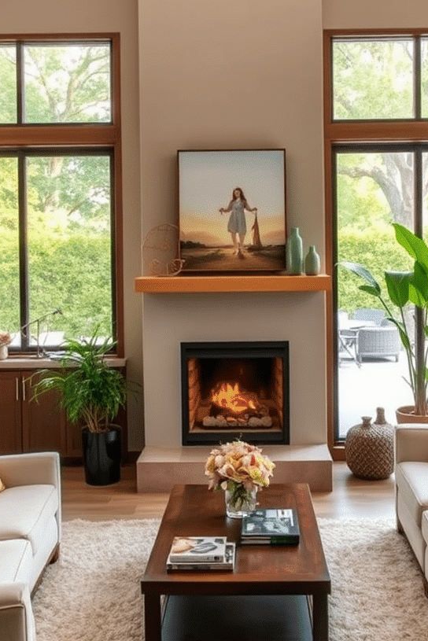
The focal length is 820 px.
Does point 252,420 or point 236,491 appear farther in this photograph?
point 252,420

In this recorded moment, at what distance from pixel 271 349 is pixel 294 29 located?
2315mm

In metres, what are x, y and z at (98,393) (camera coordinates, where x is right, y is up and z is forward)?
(-0.81, -0.51, 5.85)

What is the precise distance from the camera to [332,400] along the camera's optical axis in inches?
249

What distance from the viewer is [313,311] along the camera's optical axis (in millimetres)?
5890

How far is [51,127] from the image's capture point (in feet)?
20.7

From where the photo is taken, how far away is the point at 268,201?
586 cm

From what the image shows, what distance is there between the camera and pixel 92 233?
21.2 ft

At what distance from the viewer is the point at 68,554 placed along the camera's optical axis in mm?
4456

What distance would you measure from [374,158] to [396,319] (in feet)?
4.14

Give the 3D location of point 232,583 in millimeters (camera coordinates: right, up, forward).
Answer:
(72, -996, 3151)

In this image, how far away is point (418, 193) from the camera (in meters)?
6.22

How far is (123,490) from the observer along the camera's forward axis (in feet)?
18.9

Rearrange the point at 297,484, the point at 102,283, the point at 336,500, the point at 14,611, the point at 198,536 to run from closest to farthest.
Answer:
the point at 14,611, the point at 198,536, the point at 297,484, the point at 336,500, the point at 102,283

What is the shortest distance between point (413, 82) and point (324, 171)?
3.20 feet

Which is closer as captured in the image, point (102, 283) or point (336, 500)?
point (336, 500)

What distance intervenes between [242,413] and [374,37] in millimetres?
3030

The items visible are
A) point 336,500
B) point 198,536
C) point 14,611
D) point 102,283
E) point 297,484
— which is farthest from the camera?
point 102,283

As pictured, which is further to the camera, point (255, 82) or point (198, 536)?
point (255, 82)

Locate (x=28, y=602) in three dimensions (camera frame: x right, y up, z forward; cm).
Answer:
(-60, -91, 273)

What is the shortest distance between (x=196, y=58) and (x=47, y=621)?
3.93m

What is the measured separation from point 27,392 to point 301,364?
6.76ft

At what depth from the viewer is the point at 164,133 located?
5902 mm
